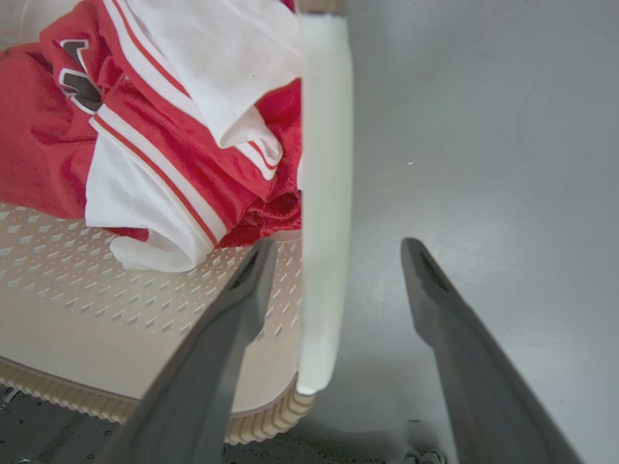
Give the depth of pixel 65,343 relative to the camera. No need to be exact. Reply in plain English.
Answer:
Maybe 19cm.
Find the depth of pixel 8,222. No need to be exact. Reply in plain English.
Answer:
24cm.
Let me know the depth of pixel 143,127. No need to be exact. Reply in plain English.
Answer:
It's 19cm away.
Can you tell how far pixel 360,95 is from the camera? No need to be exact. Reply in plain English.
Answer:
About 23cm.
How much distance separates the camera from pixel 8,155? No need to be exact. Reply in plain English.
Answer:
It's roughly 23cm from the lens.
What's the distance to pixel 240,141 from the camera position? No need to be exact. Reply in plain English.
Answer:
18cm or so.
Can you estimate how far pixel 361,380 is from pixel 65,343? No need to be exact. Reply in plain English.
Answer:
About 27cm, straight-line.
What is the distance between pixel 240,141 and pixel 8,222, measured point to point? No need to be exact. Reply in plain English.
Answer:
Around 20cm, point to point.
